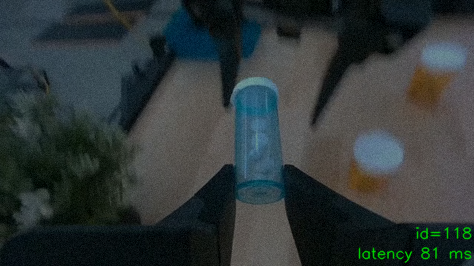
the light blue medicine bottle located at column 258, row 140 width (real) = 0.022 metres
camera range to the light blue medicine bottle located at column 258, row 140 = 0.109 metres
